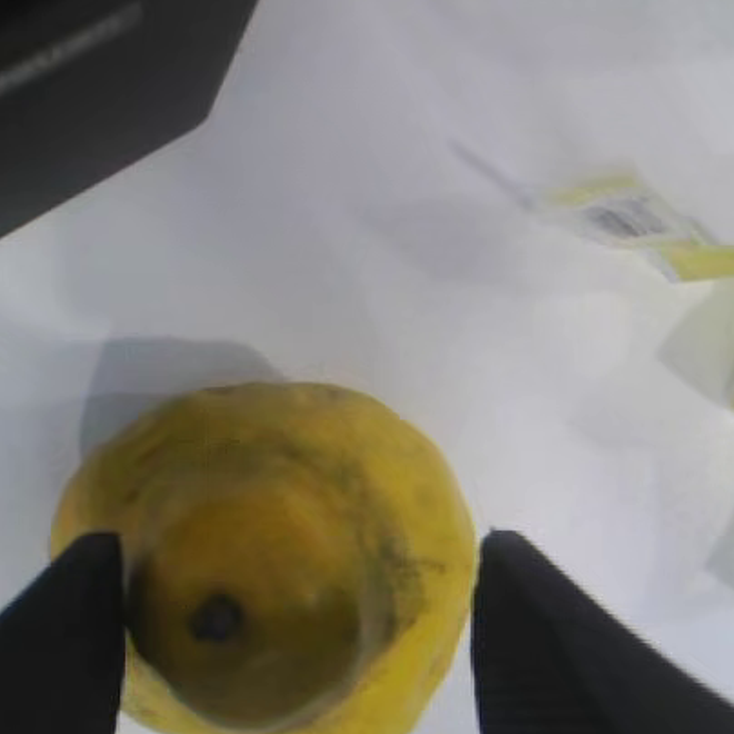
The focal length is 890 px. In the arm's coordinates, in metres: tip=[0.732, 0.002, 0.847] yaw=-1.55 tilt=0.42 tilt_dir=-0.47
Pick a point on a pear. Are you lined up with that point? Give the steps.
Pear: pixel (282, 644)
Spot straight below the gripper: (301, 595)
Gap right in the picture ≈ -0.006 m
Gap up in the picture ≈ -0.001 m
Picture right, in the arm's axes = (cos(yaw), sin(yaw)) = (cos(-1.55), sin(-1.55)) = (0.021, -1.000)
Picture up, in the arm's axes = (-sin(yaw), cos(yaw)) = (1.000, 0.021)
Move = gap right × picture right + gap up × picture up = -0.006 × (0.021, -1.000) + (-0.001) × (1.000, 0.021) = (-0.001, 0.006) m
New position = tip + move = (0.732, 0.002) + (-0.001, 0.006) = (0.731, 0.008) m
Distance to move = √((-0.001)² + 0.006²) = 0.006 m
Lined up (within 0.02 m)? 0.006 < 0.02, so yes
